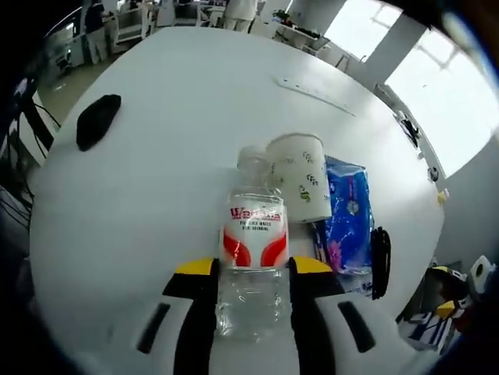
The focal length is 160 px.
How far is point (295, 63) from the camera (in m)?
0.47
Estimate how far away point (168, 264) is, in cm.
12.4
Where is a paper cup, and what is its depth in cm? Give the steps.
Location: (297, 159)
Endpoints: (292, 134), (306, 222)
Size in the image = √((306 − 292)² + (222 − 134)²) = 89 px
True size ≈ 8.3 cm
Depth = focal length × true size / size in the image = 160 × 8.3 / 89 = 14.9 cm
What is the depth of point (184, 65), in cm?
26.7
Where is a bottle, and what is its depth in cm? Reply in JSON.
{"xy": [259, 266], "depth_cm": 10.0}
